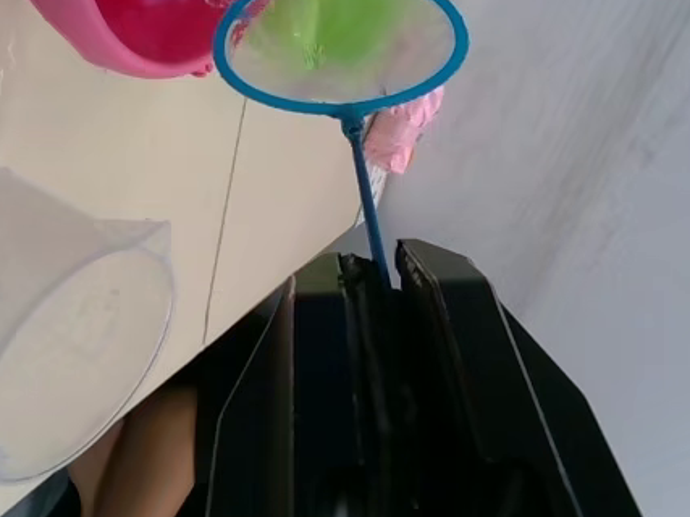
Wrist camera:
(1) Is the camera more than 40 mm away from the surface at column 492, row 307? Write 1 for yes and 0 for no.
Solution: 1
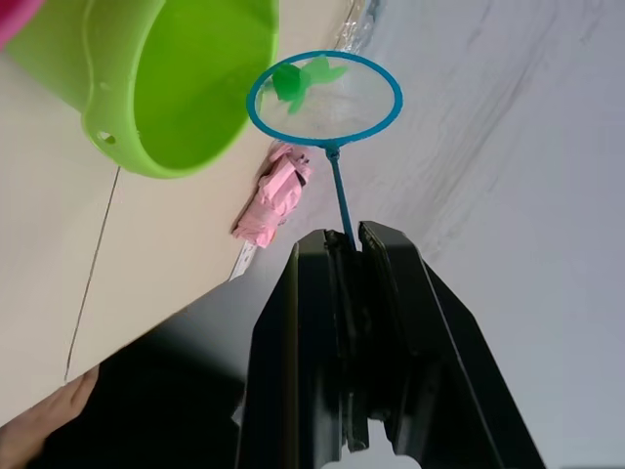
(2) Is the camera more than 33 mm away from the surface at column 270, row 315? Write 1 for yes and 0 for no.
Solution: 1
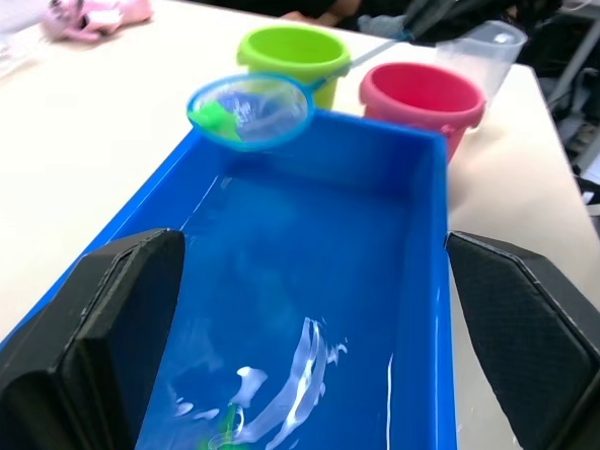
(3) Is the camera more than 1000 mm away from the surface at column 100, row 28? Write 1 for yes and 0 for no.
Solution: 0
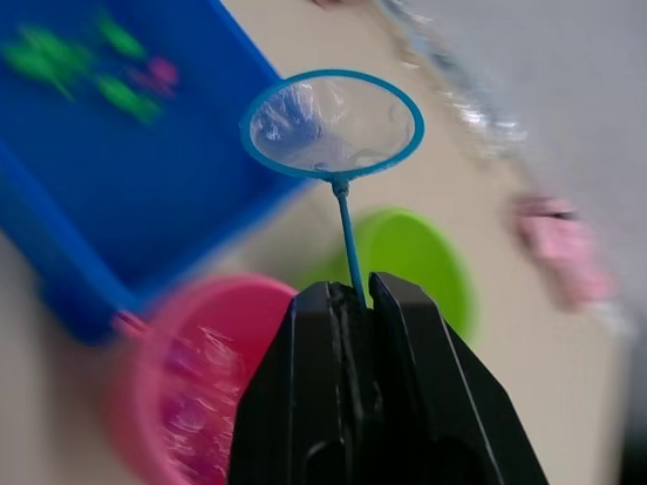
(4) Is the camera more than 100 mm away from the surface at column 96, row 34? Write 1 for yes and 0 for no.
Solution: 1
